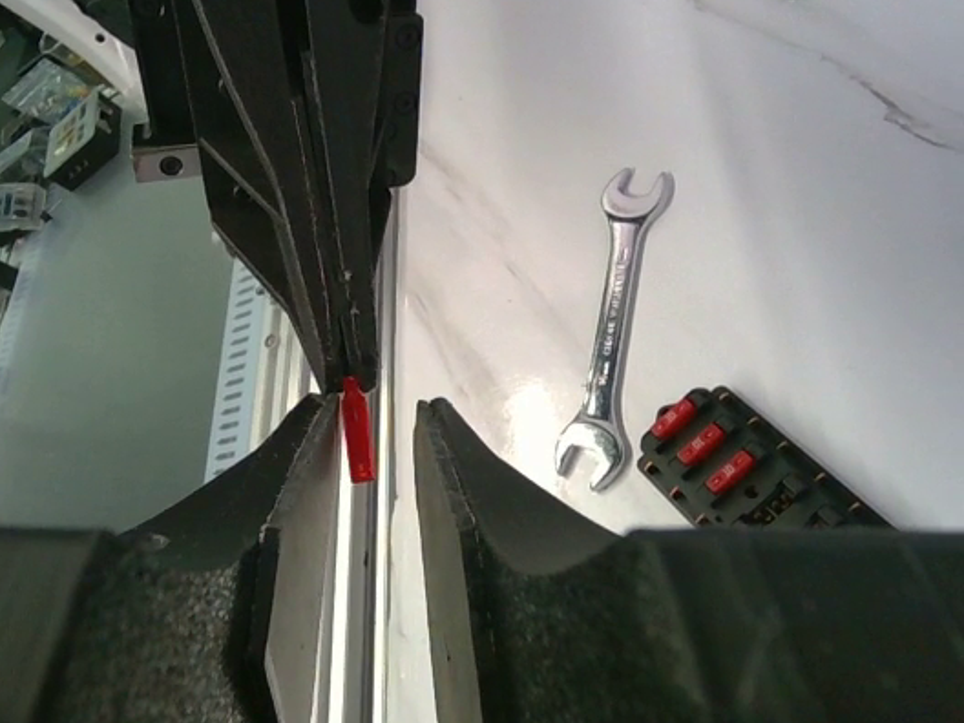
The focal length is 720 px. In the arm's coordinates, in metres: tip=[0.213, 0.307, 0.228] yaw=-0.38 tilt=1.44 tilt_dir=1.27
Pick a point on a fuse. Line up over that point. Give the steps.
Fuse: at (358, 431)
Where the gripper would land: (361, 411)
Error right in the image ~ -0.003 m
Error up in the image ~ -0.003 m
Image right, in the arm's axes = (cos(yaw), sin(yaw)) = (cos(-0.38), sin(-0.38)) = (0.929, -0.371)
Image up, in the arm's axes = (-sin(yaw), cos(yaw)) = (0.371, 0.929)
Move = error right * image right + error up * image up = -0.003 * (0.929, -0.371) + (-0.003) * (0.371, 0.929) = (-0.004, -0.002) m
Goal = tip + move = (0.213, 0.307) + (-0.004, -0.002) = (0.209, 0.305) m
Length of the move = sqrt((-0.004)**2 + (-0.002)**2) = 0.004 m
Already lined up (within 0.02 m)? 0.004 < 0.02, so yes
